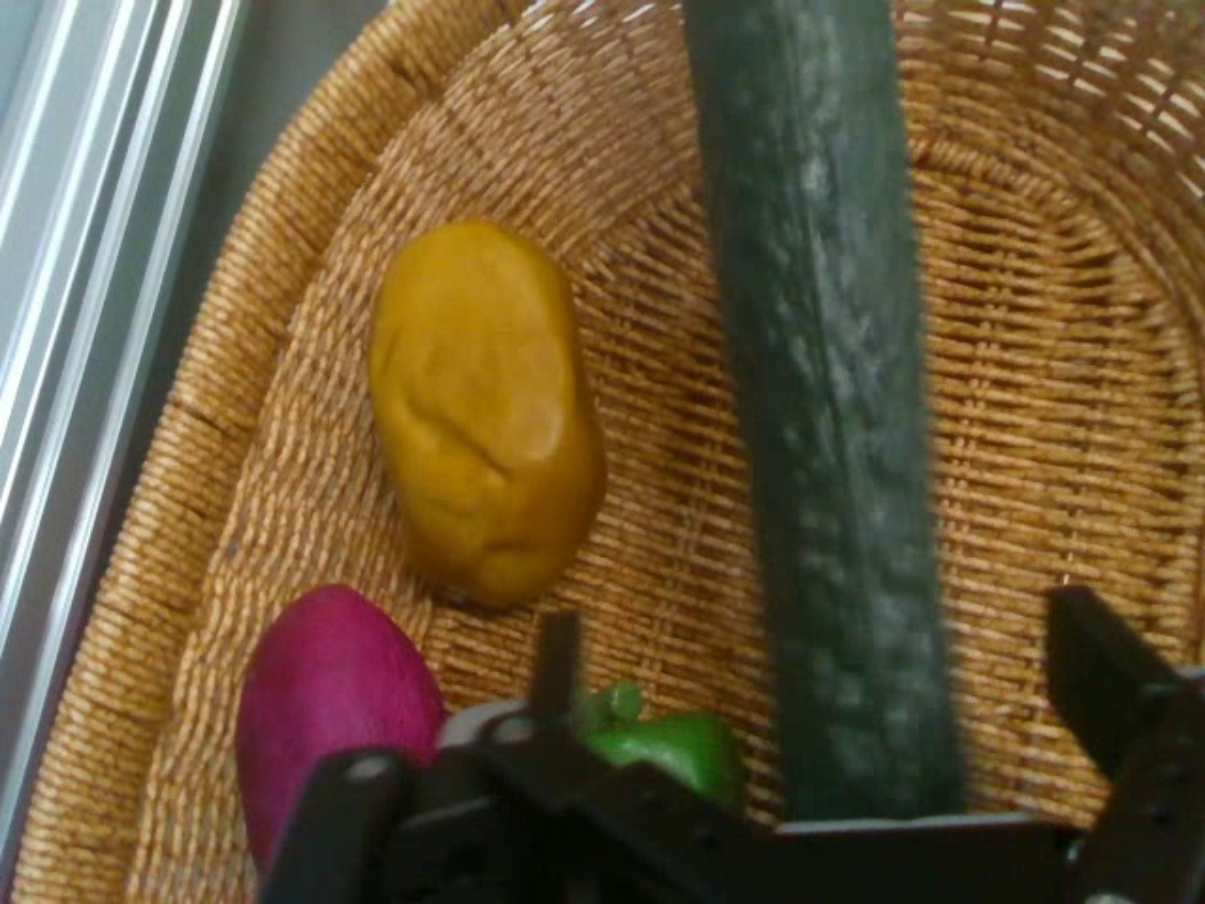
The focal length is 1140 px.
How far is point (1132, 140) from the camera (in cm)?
26.6
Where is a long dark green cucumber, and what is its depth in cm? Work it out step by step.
Pixel: (801, 123)
Edge pixels: (741, 415), (921, 394)
Apparent size = √((921 - 741)² + (415 - 394)²) = 181 px
True size ≈ 2.7 cm
Distance = focal length × true size / apparent size = 1140 × 2.7 / 181 = 17.0 cm
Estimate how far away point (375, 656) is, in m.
0.250
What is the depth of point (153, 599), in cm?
24.7
